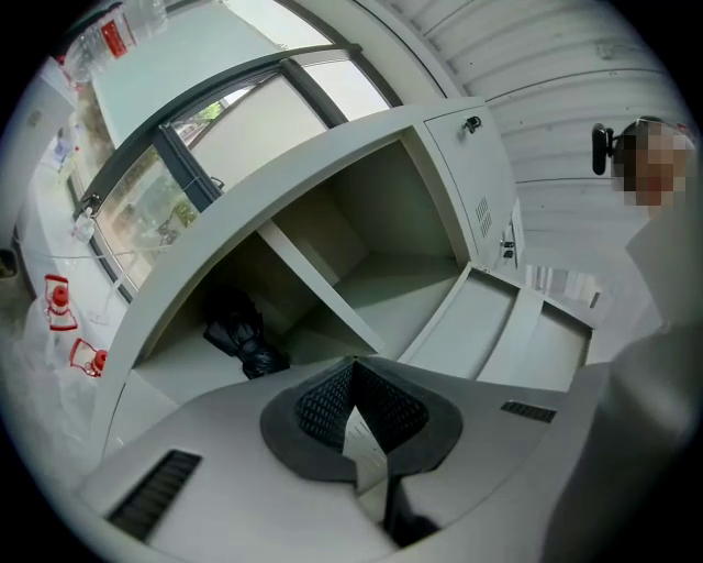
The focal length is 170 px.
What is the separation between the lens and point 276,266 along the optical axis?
0.499 meters

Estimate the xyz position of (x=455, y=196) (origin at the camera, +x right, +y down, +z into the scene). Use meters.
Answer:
(0.163, -0.131, 0.222)

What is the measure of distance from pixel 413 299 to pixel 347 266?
0.344 m

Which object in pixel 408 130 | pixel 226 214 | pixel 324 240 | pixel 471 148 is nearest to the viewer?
pixel 226 214

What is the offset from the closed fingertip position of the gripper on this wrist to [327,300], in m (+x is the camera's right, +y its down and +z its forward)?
(-0.040, -0.025, 0.103)

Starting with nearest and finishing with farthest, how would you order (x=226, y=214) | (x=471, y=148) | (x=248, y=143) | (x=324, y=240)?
1. (x=226, y=214)
2. (x=471, y=148)
3. (x=324, y=240)
4. (x=248, y=143)

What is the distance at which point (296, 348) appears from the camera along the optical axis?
17.23 inches

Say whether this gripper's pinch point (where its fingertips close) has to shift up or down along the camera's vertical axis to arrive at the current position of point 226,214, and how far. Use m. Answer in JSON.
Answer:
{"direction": "up", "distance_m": 0.103}

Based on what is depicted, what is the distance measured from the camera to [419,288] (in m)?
0.330

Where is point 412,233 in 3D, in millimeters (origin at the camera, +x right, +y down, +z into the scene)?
(143, -108, 375)

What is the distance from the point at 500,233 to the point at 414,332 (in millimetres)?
346

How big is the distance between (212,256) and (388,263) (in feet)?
1.437

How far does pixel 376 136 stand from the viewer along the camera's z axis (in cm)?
14.6

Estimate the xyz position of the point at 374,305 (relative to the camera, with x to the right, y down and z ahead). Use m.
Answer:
(0.051, 0.062, 0.385)

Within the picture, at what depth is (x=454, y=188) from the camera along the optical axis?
8.60 inches

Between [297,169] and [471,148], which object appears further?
[471,148]

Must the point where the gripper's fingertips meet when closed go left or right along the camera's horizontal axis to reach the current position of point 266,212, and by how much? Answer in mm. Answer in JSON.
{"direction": "left", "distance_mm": 82}

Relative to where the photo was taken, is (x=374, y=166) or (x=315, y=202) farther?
(x=315, y=202)

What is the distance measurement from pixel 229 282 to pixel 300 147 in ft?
1.575

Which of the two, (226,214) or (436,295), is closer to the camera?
(226,214)

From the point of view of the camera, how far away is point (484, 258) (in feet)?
0.978

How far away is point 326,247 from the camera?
572 mm

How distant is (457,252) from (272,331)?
0.575m

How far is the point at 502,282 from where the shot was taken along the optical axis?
221mm

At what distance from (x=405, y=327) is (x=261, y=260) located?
0.447 meters

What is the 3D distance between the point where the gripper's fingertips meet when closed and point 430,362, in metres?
0.165

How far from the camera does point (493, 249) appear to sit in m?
0.316
